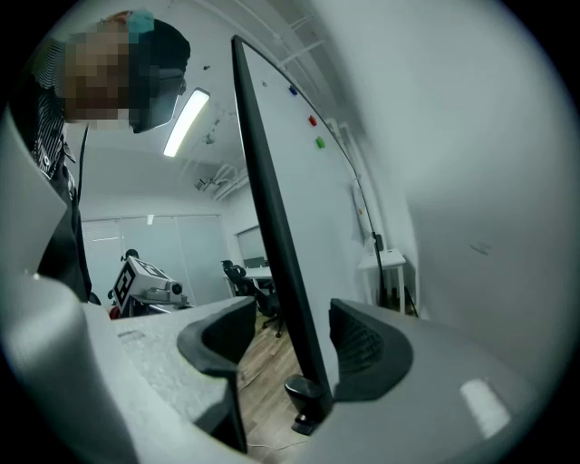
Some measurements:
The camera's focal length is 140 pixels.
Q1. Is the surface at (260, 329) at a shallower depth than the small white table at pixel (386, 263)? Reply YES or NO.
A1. NO

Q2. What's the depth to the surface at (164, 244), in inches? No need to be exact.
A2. Its depth is about 87 in.

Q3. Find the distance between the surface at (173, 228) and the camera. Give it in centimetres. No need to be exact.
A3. Somewhere near 243 cm.

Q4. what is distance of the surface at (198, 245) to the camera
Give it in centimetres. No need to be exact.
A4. Around 282 cm.

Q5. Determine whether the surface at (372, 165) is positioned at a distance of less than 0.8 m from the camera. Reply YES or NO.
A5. NO

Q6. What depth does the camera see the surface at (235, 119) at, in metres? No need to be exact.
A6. Approximately 1.86 m.

